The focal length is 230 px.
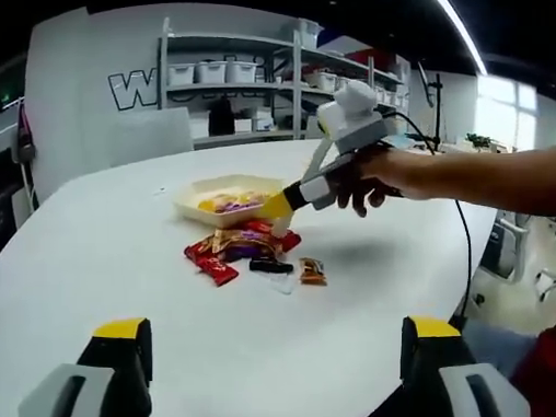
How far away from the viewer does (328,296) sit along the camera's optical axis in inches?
8.77

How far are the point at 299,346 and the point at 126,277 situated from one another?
220mm

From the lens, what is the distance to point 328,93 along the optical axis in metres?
2.641

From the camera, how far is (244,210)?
0.336m

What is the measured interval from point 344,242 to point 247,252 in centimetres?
13.8

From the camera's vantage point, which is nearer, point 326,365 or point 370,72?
point 326,365

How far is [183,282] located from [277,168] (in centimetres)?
54.6

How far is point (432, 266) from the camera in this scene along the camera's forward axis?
10.03 inches

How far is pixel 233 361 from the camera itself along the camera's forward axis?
151mm

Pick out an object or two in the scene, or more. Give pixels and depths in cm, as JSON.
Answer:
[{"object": "small orange packet", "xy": [311, 275], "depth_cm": 24.4}, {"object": "table", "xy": [247, 350], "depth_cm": 16.2}]

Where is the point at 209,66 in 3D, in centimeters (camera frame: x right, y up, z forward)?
(-66.4, 141.4, 190.3)

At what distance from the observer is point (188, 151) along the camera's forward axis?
1.146m

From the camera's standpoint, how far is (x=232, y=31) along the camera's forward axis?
221.4 cm

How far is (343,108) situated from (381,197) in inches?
4.87

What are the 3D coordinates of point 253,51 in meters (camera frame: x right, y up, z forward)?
(-0.307, 2.031, 2.487)

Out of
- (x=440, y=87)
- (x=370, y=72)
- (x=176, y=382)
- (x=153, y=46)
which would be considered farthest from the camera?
(x=370, y=72)

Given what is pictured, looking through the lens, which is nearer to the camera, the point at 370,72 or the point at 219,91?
the point at 219,91

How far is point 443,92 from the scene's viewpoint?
3.578 meters
